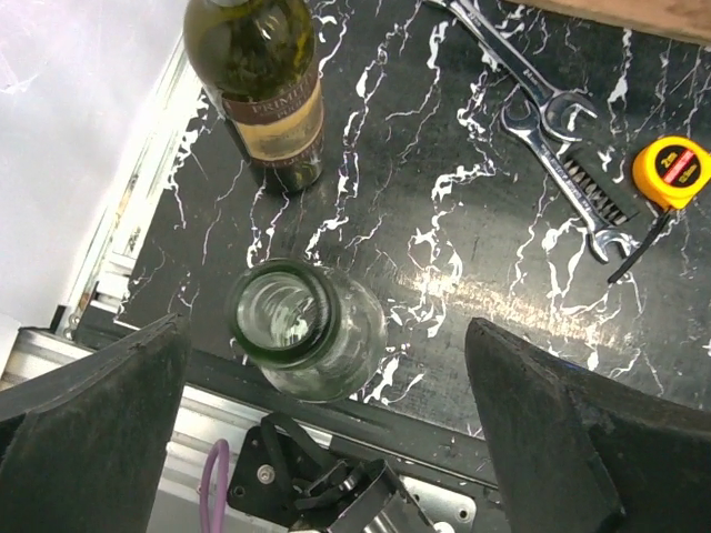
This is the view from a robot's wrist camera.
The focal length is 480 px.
Between the wine bottle near x=262, y=94 and pixel x=73, y=234, how much farther out is the latter?
a. 0.341 metres
b. 0.169 metres
b.
What's the depth to pixel x=93, y=151?
a. 0.633 metres
b. 0.431 metres
b.
How far does the camera sit from pixel x=250, y=419?
a. 0.198 metres
b. 0.405 metres
b.
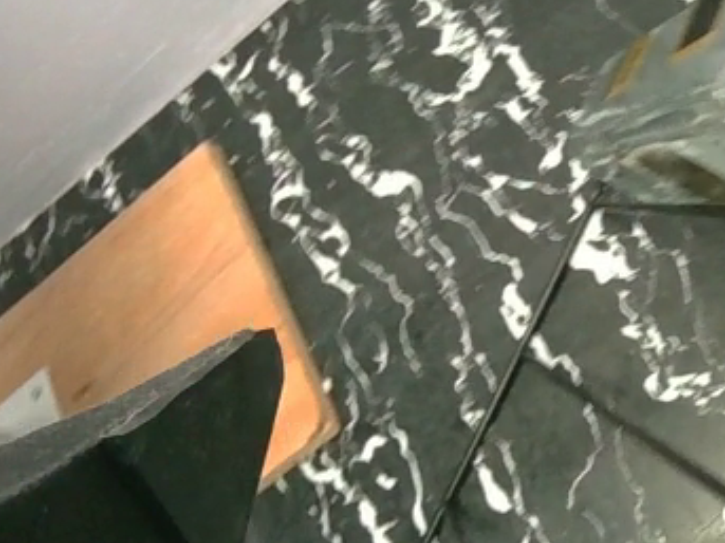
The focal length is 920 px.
What's the depth to pixel x=332, y=531?
a. 1.241 metres
b. 0.794 metres
c. 1.939 metres
d. 0.508 metres
d.
How far does the camera sit from pixel x=586, y=366?
a. 0.446 metres
b. 0.204 metres
a.
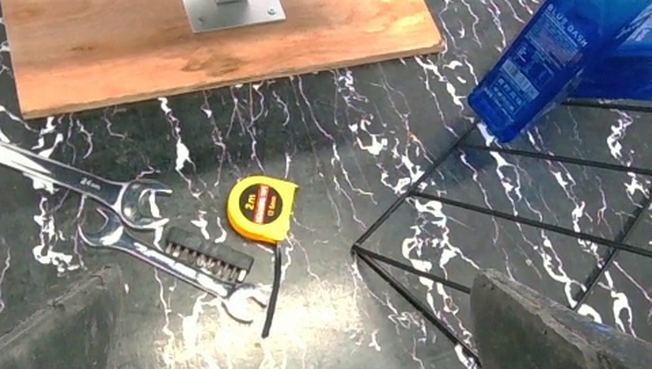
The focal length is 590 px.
What's the depth to the orange tape measure near x=261, y=209?
a. 0.786 metres
b. 0.520 metres
b.
How far does the camera sit from pixel x=26, y=342?
a. 0.095 metres
b. 0.045 metres
a.
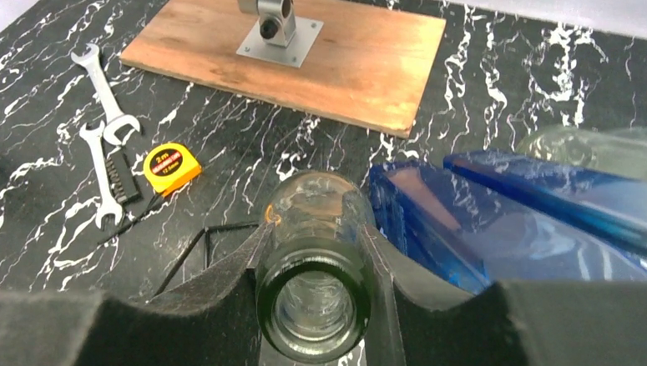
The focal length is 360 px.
What's the depth to pixel x=636, y=205?
a. 0.364 metres
b. 0.251 metres
c. 0.172 metres
c.
How far does the camera sit from pixel x=251, y=192?
a. 0.422 metres
b. 0.915 metres
c. 0.195 metres
a.
